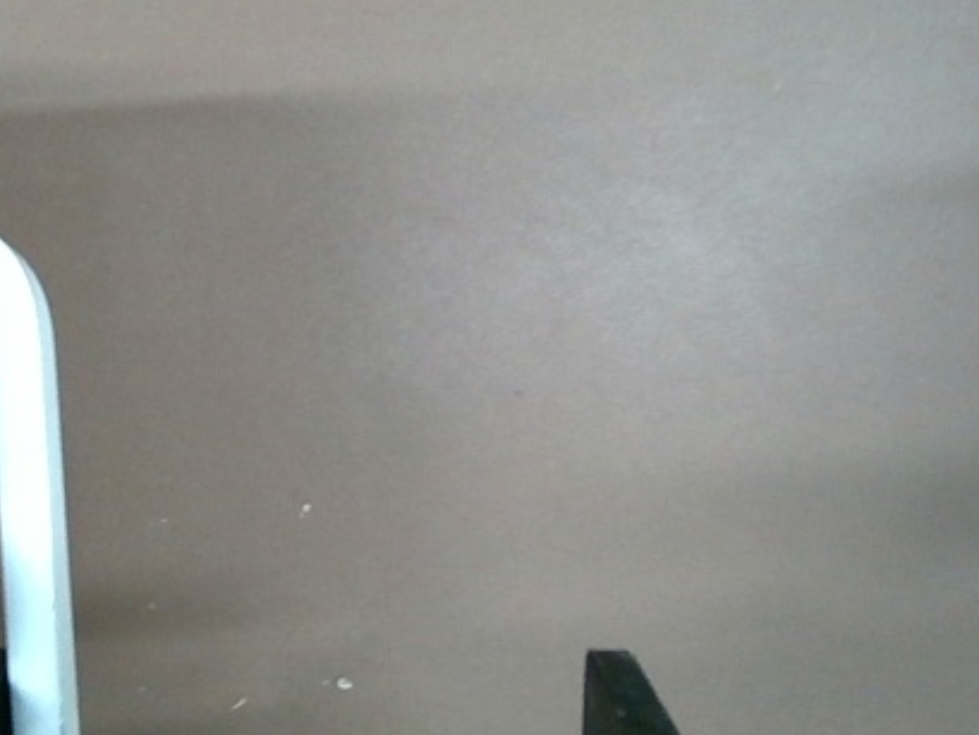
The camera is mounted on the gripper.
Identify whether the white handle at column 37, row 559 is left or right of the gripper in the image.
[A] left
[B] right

A

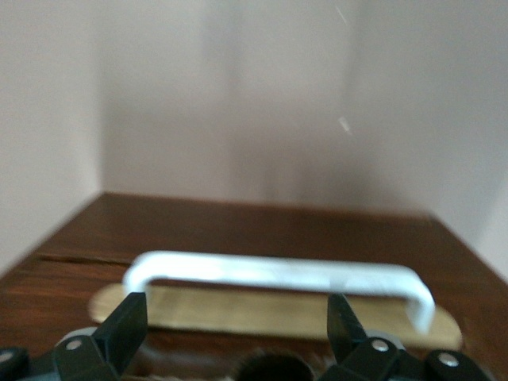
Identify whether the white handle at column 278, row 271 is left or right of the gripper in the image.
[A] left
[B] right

B

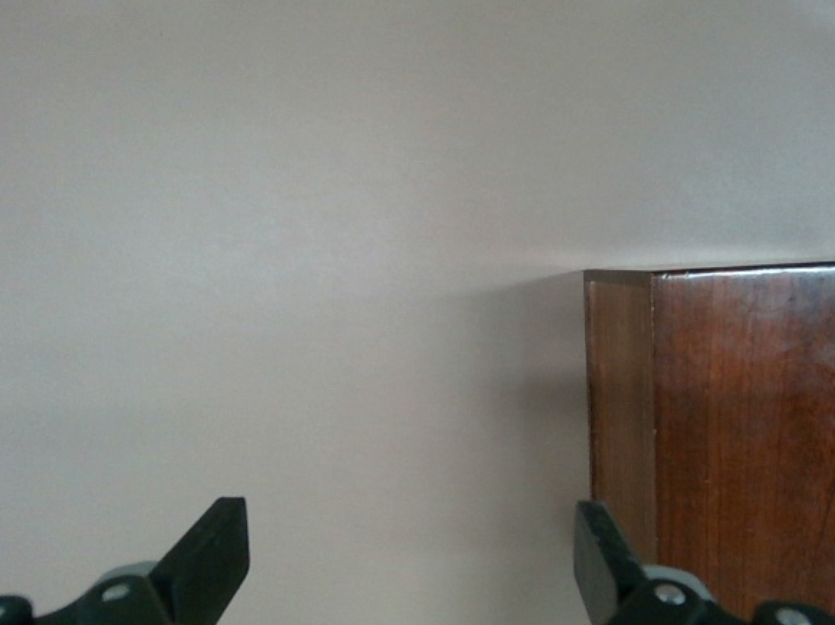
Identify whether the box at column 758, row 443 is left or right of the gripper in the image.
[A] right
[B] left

A

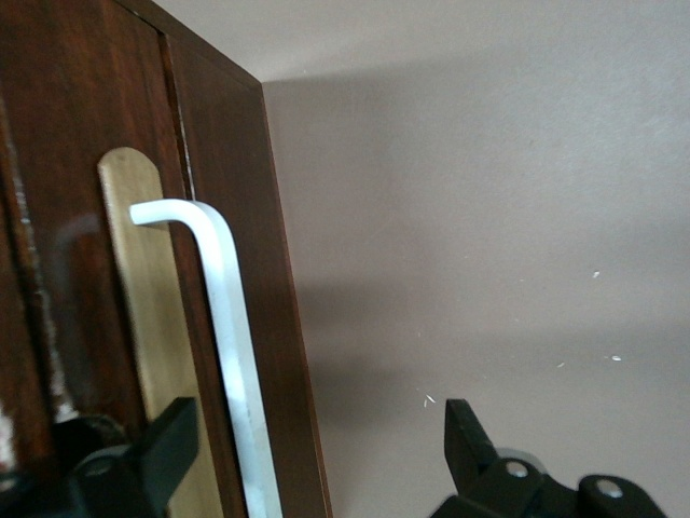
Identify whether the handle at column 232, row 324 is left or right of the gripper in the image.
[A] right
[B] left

B

